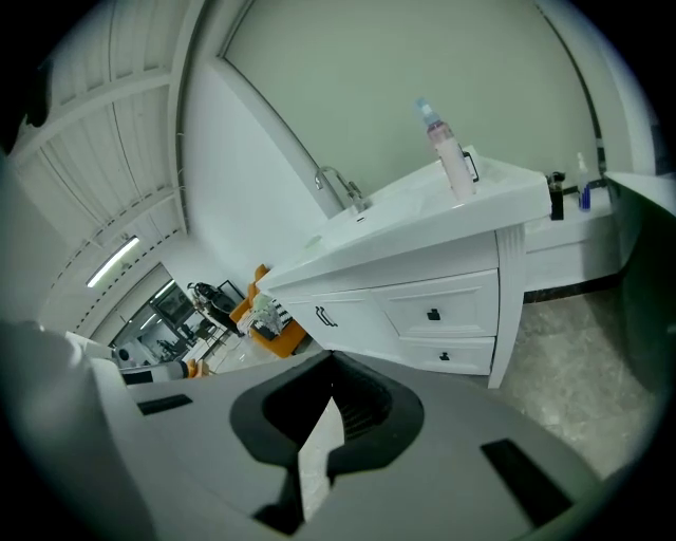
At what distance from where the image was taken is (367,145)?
723 millimetres

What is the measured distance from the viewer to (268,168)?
2.966 feet

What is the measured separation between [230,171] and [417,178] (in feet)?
4.78

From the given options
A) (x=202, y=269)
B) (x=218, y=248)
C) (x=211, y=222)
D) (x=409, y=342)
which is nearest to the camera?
(x=409, y=342)

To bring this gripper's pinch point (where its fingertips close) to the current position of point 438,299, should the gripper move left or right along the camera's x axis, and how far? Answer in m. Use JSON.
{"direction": "right", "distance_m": 0.242}

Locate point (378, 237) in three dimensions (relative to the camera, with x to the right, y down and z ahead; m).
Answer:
(0.073, -0.062, 0.266)

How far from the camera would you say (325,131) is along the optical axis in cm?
75.8

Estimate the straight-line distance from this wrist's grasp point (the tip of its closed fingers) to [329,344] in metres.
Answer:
0.93

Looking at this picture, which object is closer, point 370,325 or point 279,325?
point 370,325

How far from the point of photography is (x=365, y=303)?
1.565 feet

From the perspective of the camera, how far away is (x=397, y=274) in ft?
1.13

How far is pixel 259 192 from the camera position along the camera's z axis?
1.10 meters

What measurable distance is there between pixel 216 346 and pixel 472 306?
436.9cm

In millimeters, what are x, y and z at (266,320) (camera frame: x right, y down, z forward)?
(-531, 362, 1129)

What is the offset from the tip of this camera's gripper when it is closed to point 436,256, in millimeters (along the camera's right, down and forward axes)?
(194, -84, 162)

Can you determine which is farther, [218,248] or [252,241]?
[218,248]

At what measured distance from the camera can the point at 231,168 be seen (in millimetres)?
1070

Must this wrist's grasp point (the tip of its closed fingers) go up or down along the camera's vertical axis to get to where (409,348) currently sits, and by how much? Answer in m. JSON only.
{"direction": "down", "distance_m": 0.220}

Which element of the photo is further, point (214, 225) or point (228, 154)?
point (214, 225)

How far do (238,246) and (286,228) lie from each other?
1.19 m

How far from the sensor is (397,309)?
41.9cm

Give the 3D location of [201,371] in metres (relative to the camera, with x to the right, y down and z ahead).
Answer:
(-1.492, 1.085, 1.271)

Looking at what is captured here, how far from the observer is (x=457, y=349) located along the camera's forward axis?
391 millimetres

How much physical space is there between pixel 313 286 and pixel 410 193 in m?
0.48

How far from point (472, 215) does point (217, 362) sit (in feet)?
12.04

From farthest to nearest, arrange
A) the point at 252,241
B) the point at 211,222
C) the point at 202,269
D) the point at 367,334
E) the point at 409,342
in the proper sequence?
the point at 202,269 → the point at 211,222 → the point at 252,241 → the point at 367,334 → the point at 409,342

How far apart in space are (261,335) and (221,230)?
1756 mm
